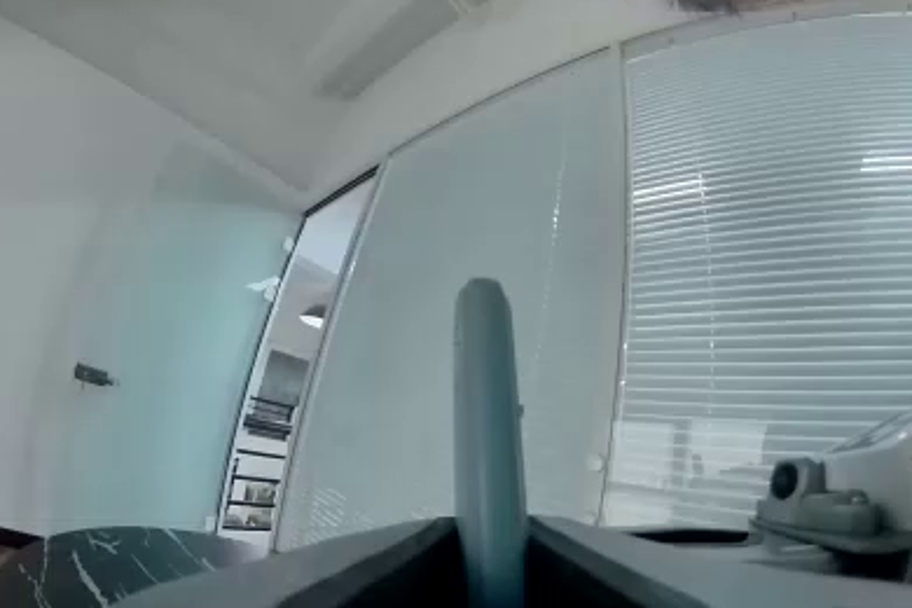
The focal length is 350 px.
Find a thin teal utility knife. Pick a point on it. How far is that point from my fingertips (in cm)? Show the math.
Where the fingertips would meet: pixel (508, 515), depth ≈ 11.0 cm
Thin teal utility knife: pixel (482, 464), depth ≈ 10.0 cm
Forward = object depth − fingertip depth = 10.0 − 11.0 = -1.0 cm
Right of the fingertips ≈ -0.8 cm
Down from the fingertips ≈ -2.1 cm
Straight-line distance = √(forward² + right² + down²) = √((-1.0)² + (-0.8)² + (-2.1)²) = 2.5 cm
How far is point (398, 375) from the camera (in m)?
0.991
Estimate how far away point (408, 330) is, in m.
1.027
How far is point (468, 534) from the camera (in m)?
0.095
